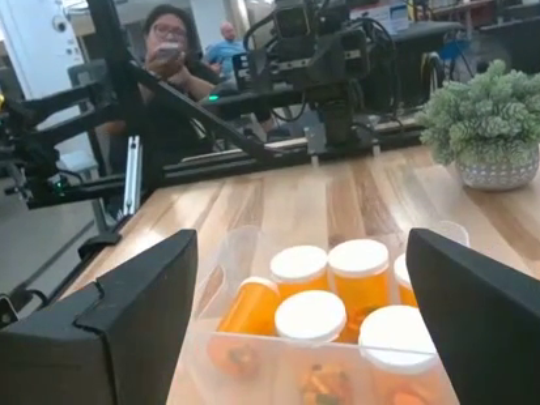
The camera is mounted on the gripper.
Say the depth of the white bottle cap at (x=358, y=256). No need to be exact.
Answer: approx. 13 in
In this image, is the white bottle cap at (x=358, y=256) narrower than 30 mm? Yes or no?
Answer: no
